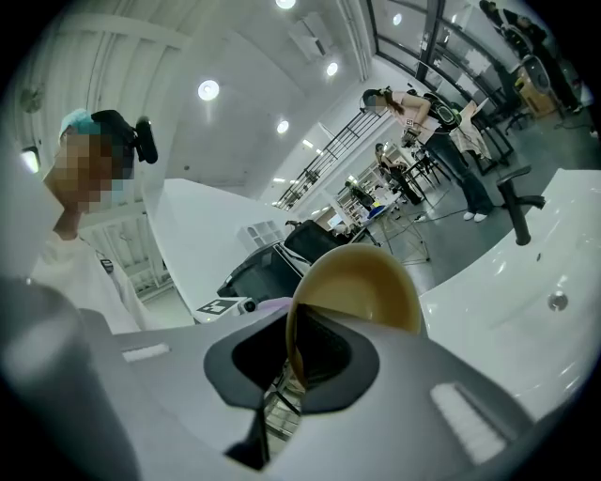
please estimate depth for the spot at (407, 237)
I need it in m. Digits only.
1.79

How far does the spot at (301, 185) lie from the point of view of this shot? I need it in m. Digits only.
6.71

Where along the depth axis is the spot at (258, 107), counting from the camera? I need it in m. Digits only.
3.92

Given 10 m, is the spot at (268, 208) nearer the camera than that?
yes

